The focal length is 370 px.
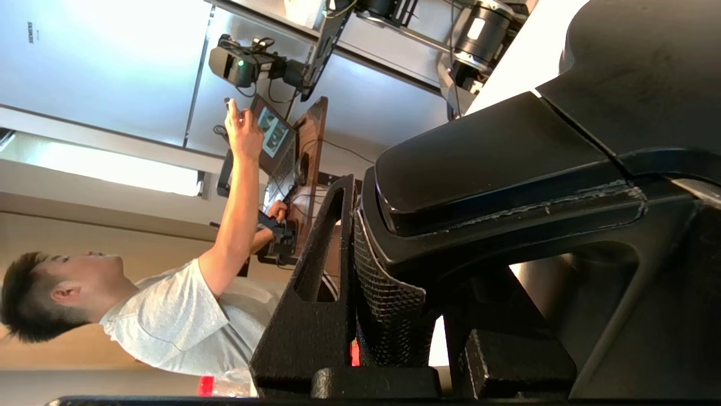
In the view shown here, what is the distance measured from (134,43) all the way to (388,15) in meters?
0.876

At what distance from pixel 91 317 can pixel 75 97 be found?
0.884 m

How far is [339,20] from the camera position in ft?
3.599

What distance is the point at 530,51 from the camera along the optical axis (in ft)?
1.191

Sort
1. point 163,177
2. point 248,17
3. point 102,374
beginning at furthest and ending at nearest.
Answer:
point 163,177 → point 102,374 → point 248,17

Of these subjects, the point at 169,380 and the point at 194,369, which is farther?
the point at 169,380

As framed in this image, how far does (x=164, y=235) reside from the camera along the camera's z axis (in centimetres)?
288.7

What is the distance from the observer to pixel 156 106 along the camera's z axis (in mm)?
1436

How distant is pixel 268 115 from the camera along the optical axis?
131.3cm

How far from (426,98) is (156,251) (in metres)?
2.290

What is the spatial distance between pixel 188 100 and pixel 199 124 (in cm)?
11.8

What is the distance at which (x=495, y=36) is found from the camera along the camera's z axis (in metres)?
0.997

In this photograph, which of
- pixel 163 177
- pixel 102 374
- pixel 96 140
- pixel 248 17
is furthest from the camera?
pixel 163 177

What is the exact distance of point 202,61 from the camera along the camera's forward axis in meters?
1.333

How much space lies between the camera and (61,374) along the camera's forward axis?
73.60 inches

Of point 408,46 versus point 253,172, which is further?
point 408,46

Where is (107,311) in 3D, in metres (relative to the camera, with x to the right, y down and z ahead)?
(-0.669, 0.271, 0.957)

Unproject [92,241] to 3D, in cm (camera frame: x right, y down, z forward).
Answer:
(-191.7, 23.4, 258.0)

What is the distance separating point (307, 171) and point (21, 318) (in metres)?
0.802

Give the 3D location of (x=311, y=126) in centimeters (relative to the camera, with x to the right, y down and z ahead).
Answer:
(-16.6, -26.9, 120.2)

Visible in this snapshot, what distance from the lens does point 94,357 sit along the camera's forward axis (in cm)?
198.6

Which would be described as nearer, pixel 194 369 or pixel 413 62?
pixel 194 369

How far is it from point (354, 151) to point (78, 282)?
3.976ft
